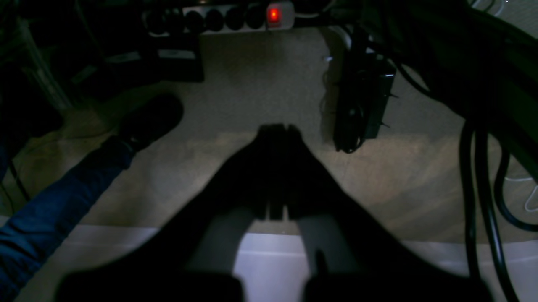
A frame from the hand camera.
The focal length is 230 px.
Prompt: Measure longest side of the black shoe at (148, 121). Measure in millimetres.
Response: The actual length of the black shoe at (148, 121) is close to 193 millimetres.

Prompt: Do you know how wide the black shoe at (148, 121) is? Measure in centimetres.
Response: The true width of the black shoe at (148, 121) is 10.2 centimetres.

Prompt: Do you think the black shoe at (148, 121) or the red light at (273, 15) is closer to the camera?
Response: Looking at the black shoe at (148, 121) and the red light at (273, 15), the camera sits closer to the red light.

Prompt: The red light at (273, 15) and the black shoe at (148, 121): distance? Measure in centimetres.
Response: The Euclidean distance from the red light at (273, 15) to the black shoe at (148, 121) measures 45.7 centimetres.

